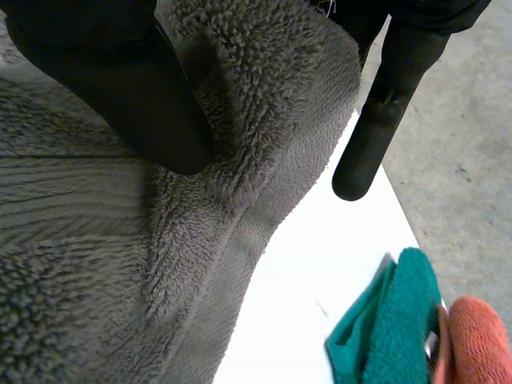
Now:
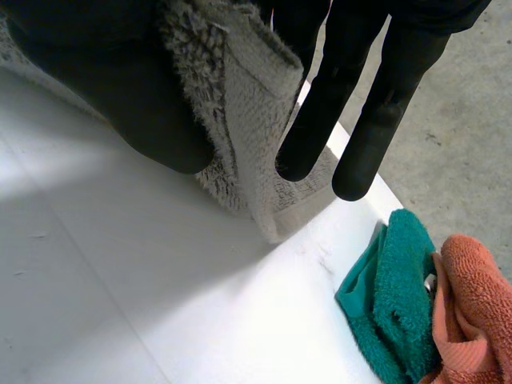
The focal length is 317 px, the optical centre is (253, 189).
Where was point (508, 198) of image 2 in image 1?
out of view
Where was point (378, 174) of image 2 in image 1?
[396, 197]
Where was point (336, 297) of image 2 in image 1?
[326, 344]
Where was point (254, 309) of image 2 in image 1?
[233, 361]
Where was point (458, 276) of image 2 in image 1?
[466, 354]
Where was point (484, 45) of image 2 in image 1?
out of view
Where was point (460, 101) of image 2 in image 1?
[503, 140]
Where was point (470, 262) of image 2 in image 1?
[483, 340]
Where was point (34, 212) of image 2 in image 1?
out of view
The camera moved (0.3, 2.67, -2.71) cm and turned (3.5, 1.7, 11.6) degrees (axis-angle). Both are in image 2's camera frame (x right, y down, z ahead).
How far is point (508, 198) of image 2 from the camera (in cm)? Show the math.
Match in image 1: out of view, so can't triangulate
Depth by eye ≈ 51.2 cm
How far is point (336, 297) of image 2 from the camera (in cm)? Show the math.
Match in image 1: (326, 344)
Lens distortion: small
With the camera's turn undone = (326, 344) rotated by (-3.5, -1.7, -11.6) degrees = (351, 350)
Shift in y = 350 - 297 = 53 px
Pixels from centre = 350 - 189 = 161 px
Depth = (focal length · move down - pixels from centre · move ahead) / shift = (317 · 2.67 - 161 · (-2.71)) / 53 = (846.39 - (-436.31)) / 53 = 1282.7 / 53 = 24.2 cm
